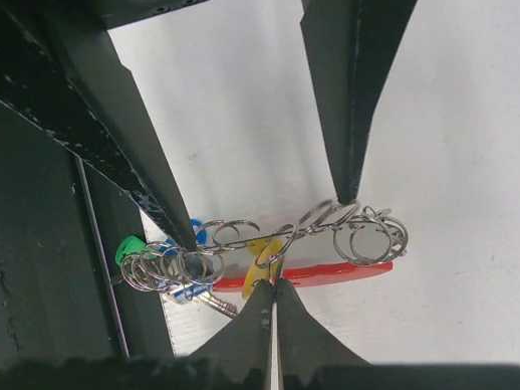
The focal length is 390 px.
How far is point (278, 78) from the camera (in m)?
0.257
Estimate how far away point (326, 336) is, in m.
0.093
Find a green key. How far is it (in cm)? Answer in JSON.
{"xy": [128, 250], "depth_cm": 25.7}
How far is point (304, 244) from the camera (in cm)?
26.0
